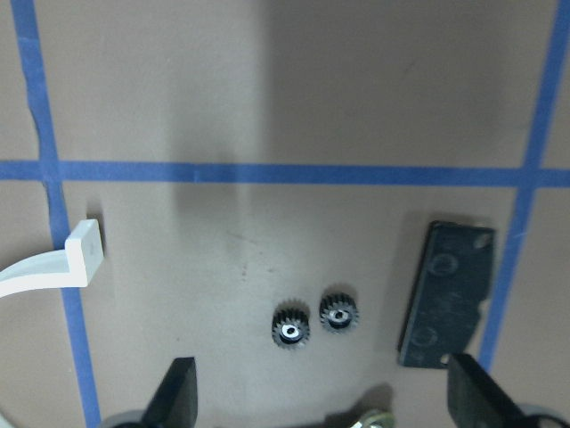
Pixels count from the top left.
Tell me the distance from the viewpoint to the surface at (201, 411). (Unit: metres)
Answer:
It's 0.263 metres away.
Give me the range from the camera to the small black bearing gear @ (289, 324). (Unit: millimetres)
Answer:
It's roughly 235 millimetres from the lens.
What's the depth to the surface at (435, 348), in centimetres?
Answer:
Its depth is about 24.3 centimetres.
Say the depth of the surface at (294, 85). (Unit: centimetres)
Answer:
It's roughly 19.7 centimetres from the lens.
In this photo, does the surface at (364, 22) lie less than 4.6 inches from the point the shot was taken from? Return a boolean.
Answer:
False
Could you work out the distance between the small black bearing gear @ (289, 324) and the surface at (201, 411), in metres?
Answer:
Looks like 0.089 metres.
